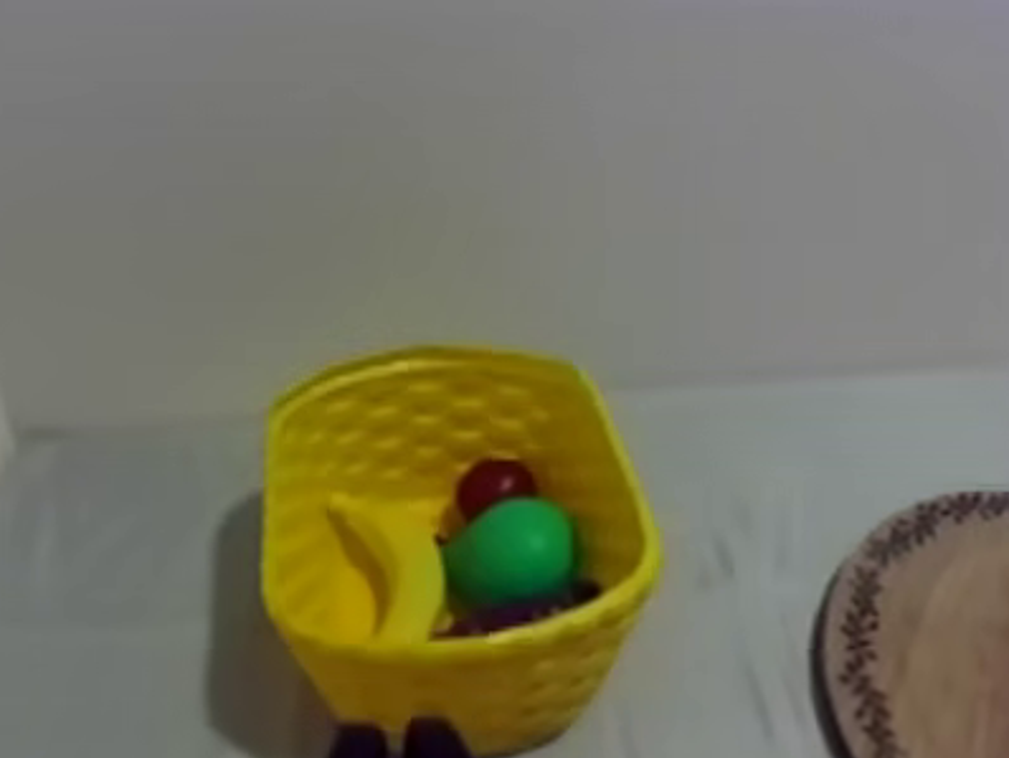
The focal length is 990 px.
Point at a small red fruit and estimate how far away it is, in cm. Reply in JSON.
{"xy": [495, 482], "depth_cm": 58.2}
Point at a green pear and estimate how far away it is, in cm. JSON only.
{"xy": [513, 546], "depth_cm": 51.8}
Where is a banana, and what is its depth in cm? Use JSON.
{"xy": [394, 571], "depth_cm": 55.0}
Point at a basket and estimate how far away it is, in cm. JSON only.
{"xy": [477, 700], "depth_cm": 43.0}
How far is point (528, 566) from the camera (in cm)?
51.5
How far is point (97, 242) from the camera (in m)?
0.67
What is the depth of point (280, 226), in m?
0.66
